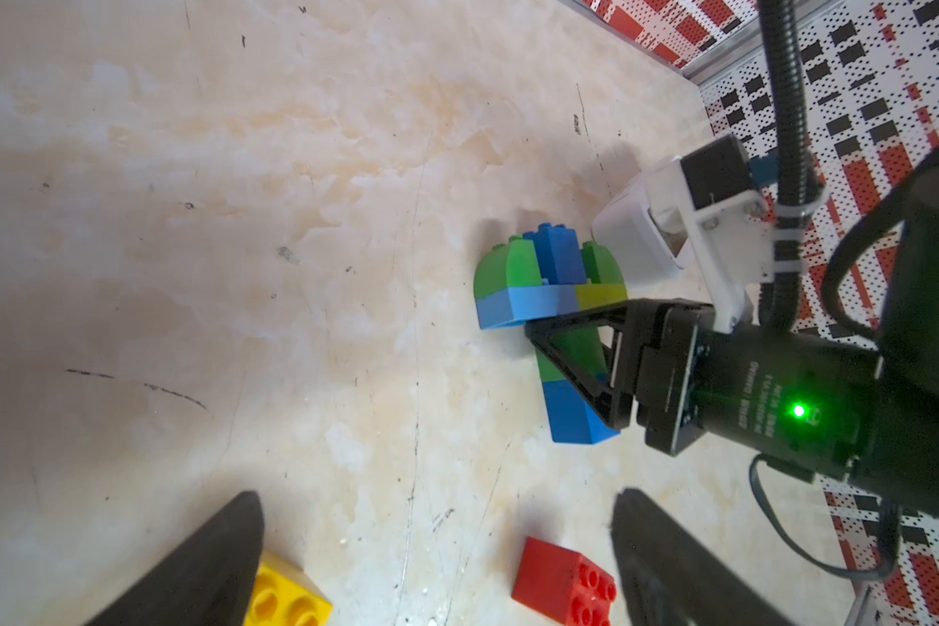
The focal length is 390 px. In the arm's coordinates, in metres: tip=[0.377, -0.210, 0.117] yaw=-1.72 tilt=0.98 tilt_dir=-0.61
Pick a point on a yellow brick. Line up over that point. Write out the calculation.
Yellow brick: at (285, 602)
Spot straight below the gripper: (311, 485)
Offset right in the picture ≈ -0.017 m
Offset up in the picture ≈ -0.031 m
Picture right, in the arm's axes = (cos(yaw), sin(yaw)) = (cos(-1.72), sin(-1.72)) = (-0.149, -0.989)
Picture up, in the arm's axes = (-sin(yaw), cos(yaw)) = (0.989, -0.149)
Move = offset right · picture right + offset up · picture up = -0.017 · (-0.149, -0.989) + (-0.031) · (0.989, -0.149) = (-0.028, 0.021) m
Goal = tip + move = (0.377, -0.210) + (-0.028, 0.021) = (0.349, -0.189) m
Length of the move = √((-0.028)² + 0.021²) = 0.035 m
Lined up to begin with (within 0.02 m)? 0.035 ≥ 0.02, so no
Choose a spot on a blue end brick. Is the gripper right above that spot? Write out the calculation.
Blue end brick: at (572, 424)
Spot straight below the gripper: (311, 485)
Offset right in the picture ≈ 0.163 m
Offset up in the picture ≈ 0.028 m
Picture right, in the arm's axes = (cos(yaw), sin(yaw)) = (cos(-1.72), sin(-1.72)) = (-0.149, -0.989)
Picture up, in the arm's axes = (-sin(yaw), cos(yaw)) = (0.989, -0.149)
Move = offset right · picture right + offset up · picture up = 0.163 · (-0.149, -0.989) + 0.028 · (0.989, -0.149) = (0.003, -0.165) m
Goal = tip + move = (0.377, -0.210) + (0.003, -0.165) = (0.380, -0.375) m
Length of the move = √(0.003² + (-0.165)²) = 0.165 m
Lined up (within 0.02 m)? 0.165 ≥ 0.02, so no
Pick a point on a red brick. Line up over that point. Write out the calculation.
Red brick: at (565, 586)
Spot straight below the gripper: (311, 485)
Offset right in the picture ≈ 0.126 m
Offset up in the picture ≈ -0.048 m
Picture right, in the arm's axes = (cos(yaw), sin(yaw)) = (cos(-1.72), sin(-1.72)) = (-0.149, -0.989)
Picture up, in the arm's axes = (-sin(yaw), cos(yaw)) = (0.989, -0.149)
Move = offset right · picture right + offset up · picture up = 0.126 · (-0.149, -0.989) + (-0.048) · (0.989, -0.149) = (-0.066, -0.117) m
Goal = tip + move = (0.377, -0.210) + (-0.066, -0.117) = (0.311, -0.327) m
Length of the move = √((-0.066)² + (-0.117)²) = 0.134 m
Lined up to begin with (within 0.02 m)? 0.134 ≥ 0.02, so no
